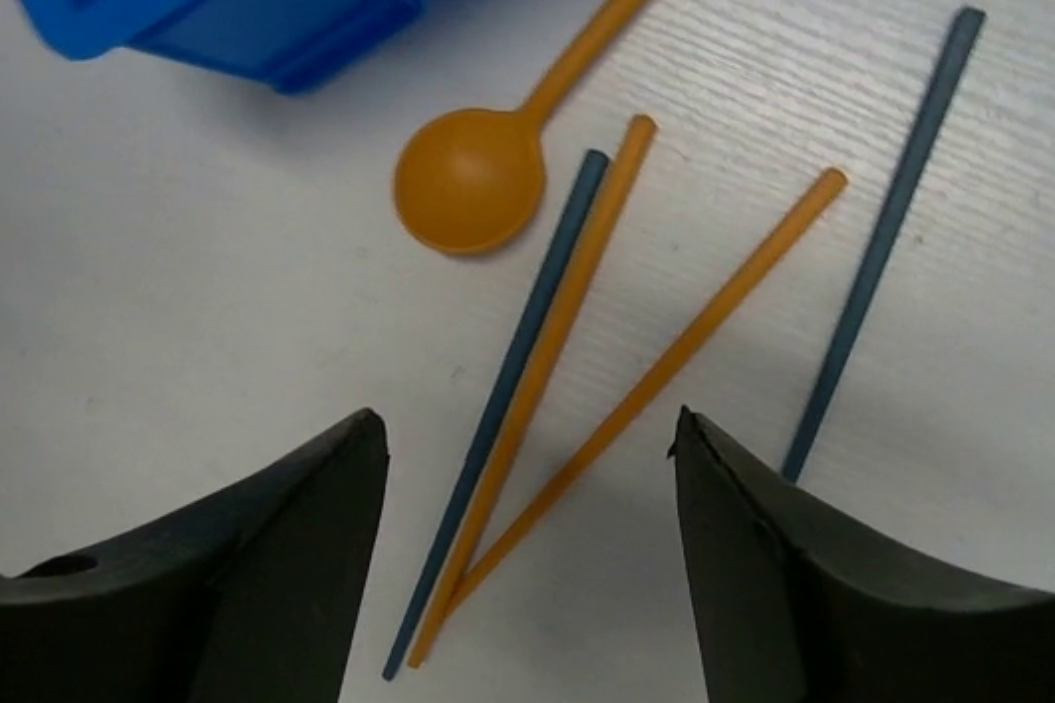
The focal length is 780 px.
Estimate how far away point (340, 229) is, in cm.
24.7
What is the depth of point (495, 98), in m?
0.229
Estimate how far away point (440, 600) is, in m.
0.251
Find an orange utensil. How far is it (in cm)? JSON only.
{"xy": [622, 173], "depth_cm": 21.9}
